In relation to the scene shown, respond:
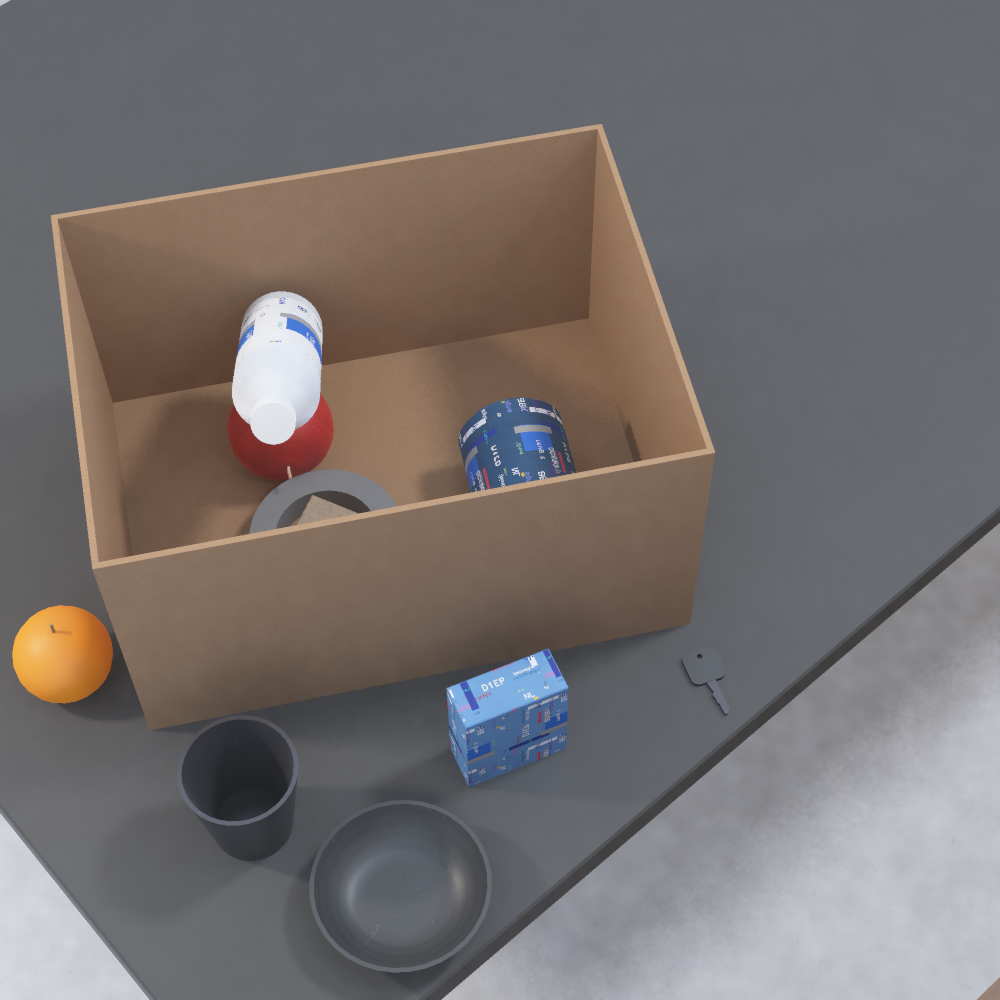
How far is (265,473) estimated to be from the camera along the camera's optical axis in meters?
1.439

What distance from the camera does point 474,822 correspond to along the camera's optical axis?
1319mm

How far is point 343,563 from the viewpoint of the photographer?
123.5 cm

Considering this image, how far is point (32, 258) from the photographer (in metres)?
1.608

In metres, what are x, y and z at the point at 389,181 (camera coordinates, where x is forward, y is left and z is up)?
(1.380, 0.080, 0.231)

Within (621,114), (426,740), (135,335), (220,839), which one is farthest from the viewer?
(621,114)

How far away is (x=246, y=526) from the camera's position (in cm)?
145.3

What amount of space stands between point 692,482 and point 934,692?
1.113 m

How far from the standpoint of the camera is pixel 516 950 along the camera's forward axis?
2.088 meters

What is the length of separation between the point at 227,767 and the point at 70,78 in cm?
73.5

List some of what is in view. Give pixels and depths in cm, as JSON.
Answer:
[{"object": "key", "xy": [706, 672], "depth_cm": 137.9}, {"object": "bottle", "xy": [278, 366], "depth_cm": 130.3}]

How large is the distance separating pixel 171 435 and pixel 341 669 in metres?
0.272

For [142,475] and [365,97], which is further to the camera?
[365,97]

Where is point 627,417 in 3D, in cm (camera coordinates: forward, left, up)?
(147.5, -9.9, 6.4)

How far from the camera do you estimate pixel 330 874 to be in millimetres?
1282

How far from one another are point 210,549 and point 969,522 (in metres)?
0.601

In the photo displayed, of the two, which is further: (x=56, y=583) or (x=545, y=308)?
(x=545, y=308)

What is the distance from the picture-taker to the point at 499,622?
4.403 ft
